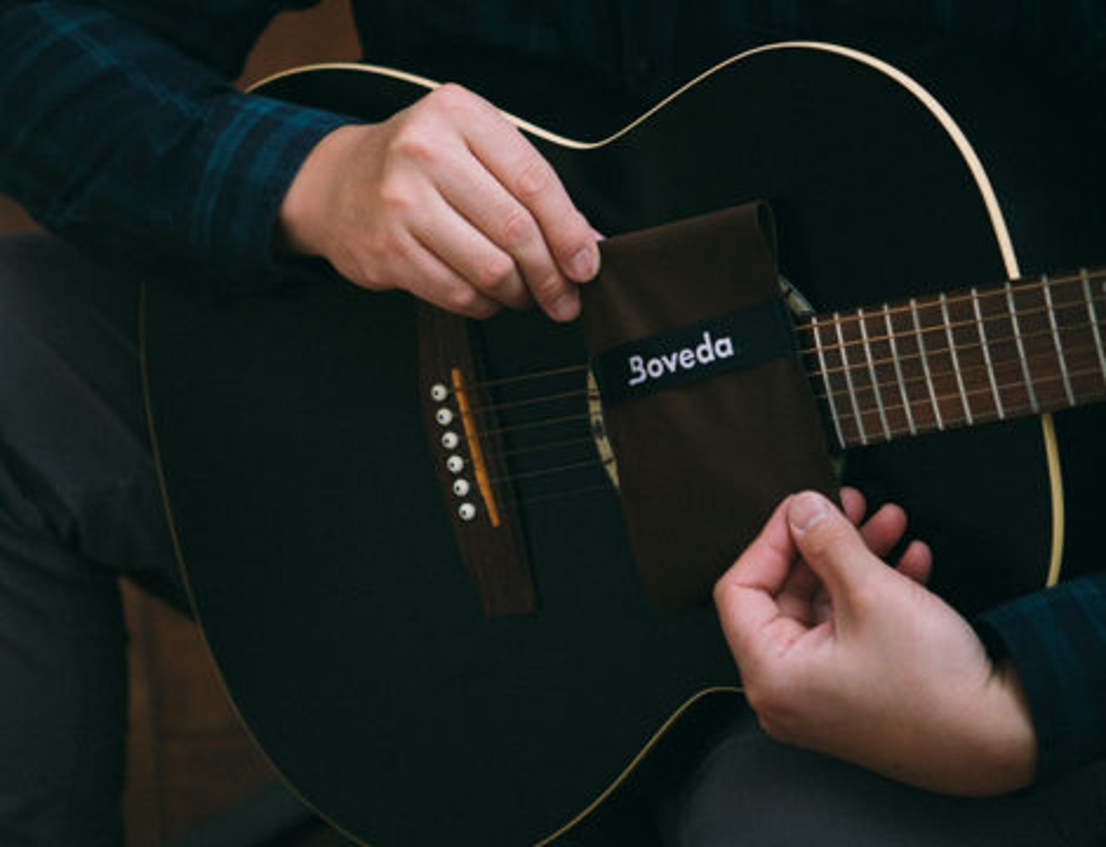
At full length, the fret at pixel 925,363 measures close to 53 millimeters.
Measured end to end, the black label on pack is approximately 82 millimeters.
Relative to the camera, the guitar bridge sits at a depth of 620 millimeters.
